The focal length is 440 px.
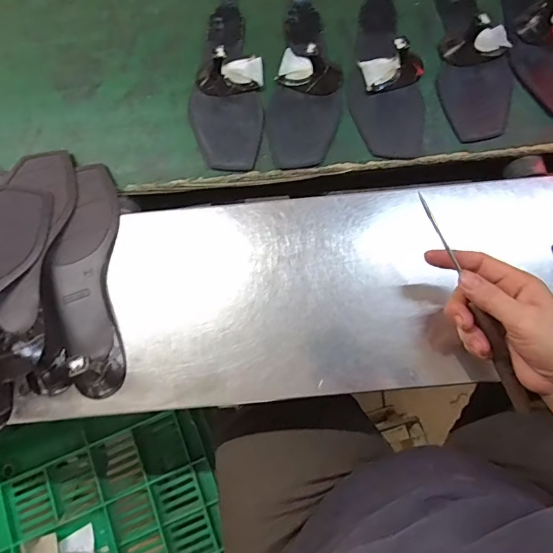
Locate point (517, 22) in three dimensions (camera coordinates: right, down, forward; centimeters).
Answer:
(29.6, -31.1, 50.6)

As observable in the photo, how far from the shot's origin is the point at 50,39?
0.549 metres

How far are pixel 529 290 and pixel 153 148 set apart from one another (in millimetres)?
410

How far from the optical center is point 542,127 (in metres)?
0.477

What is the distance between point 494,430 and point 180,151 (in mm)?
455

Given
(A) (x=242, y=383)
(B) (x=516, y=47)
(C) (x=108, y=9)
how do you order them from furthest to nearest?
(C) (x=108, y=9) → (B) (x=516, y=47) → (A) (x=242, y=383)

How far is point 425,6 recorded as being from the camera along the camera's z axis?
0.524m

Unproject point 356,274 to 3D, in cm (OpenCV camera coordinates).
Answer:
(7.9, -0.3, 43.9)

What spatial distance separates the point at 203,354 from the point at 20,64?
0.436 m

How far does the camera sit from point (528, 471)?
450 mm

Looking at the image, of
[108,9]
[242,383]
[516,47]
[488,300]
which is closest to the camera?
[488,300]

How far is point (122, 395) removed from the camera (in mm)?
439

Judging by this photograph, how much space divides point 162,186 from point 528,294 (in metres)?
0.378

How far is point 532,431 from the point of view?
1.468 ft

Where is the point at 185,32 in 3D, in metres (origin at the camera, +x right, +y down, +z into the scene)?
(-0.114, -0.306, 0.534)

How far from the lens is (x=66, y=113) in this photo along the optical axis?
528mm

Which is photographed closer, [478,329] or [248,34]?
[478,329]

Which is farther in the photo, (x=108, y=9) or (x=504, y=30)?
(x=108, y=9)

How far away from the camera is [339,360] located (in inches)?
16.98

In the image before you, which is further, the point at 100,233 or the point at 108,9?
the point at 108,9

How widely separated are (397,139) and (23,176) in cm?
41.3

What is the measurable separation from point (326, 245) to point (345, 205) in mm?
48

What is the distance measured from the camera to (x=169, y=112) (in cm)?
51.3
